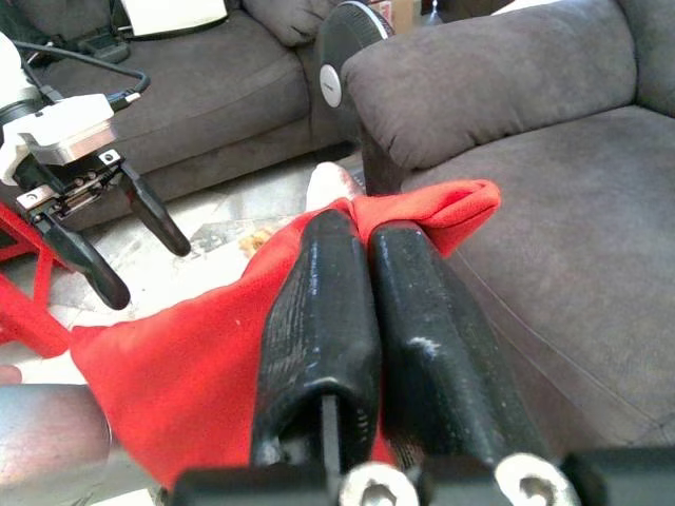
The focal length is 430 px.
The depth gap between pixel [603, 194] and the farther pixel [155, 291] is 347mm.
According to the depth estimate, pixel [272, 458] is 65mm from the camera.
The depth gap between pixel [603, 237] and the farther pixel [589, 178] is 80mm.
